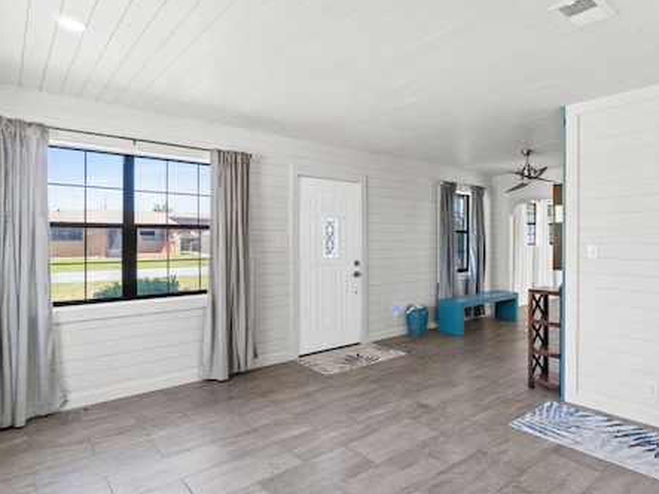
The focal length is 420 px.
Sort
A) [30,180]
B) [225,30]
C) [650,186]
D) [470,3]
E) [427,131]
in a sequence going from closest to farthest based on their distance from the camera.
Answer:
[470,3]
[225,30]
[650,186]
[30,180]
[427,131]

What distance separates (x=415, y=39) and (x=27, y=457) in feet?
11.6

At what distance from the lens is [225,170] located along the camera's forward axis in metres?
4.27

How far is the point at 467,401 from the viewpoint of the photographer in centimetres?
353

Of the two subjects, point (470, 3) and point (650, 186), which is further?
point (650, 186)

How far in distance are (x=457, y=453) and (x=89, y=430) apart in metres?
2.63

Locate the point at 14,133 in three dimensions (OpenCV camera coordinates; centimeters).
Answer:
(-235, -86, 340)

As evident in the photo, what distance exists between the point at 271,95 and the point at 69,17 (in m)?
1.44

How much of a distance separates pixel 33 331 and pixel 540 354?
431 centimetres

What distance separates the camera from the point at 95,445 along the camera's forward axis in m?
3.03

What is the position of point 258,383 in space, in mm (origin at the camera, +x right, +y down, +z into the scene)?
(-670, 1318, 4172)

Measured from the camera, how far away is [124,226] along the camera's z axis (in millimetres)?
4039

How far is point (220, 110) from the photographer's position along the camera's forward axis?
3.91 metres

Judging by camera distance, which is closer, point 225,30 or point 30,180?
point 225,30

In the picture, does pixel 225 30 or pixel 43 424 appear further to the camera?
pixel 43 424

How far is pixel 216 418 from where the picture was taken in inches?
134

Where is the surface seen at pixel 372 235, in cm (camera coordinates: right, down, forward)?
(60, -15, 560)

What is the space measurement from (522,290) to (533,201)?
1.76 m

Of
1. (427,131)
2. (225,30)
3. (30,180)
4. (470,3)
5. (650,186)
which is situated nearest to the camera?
(470,3)

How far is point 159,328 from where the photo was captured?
410 cm

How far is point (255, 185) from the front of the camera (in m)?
4.59

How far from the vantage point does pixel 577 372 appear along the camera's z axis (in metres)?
3.38

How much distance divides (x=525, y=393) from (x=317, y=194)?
3.08 meters
